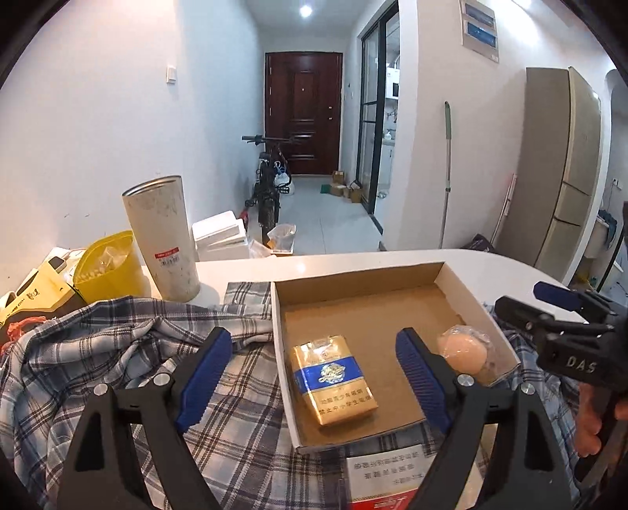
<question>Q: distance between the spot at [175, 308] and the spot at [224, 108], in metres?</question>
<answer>roughly 1.893 m</answer>
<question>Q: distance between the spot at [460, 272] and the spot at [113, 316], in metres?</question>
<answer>roughly 0.524 m</answer>
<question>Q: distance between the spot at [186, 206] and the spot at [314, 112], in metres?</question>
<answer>roughly 3.041 m</answer>
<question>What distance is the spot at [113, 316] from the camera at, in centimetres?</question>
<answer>The camera is 19.3 cm from the spot at [113, 316].</answer>
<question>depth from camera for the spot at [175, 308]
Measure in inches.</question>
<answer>Depth: 9.4 in.</answer>
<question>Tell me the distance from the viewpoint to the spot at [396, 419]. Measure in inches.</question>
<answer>I'd say 6.9 in.</answer>
